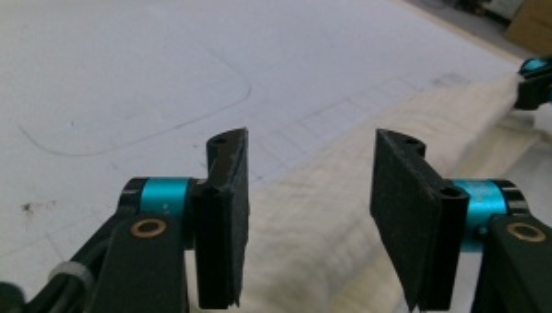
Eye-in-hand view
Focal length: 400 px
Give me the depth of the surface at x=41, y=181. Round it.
about 0.18 m
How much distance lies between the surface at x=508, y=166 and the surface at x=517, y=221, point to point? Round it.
about 0.25 m
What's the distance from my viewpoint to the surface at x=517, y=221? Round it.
about 0.07 m
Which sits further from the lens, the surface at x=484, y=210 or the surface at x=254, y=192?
the surface at x=254, y=192
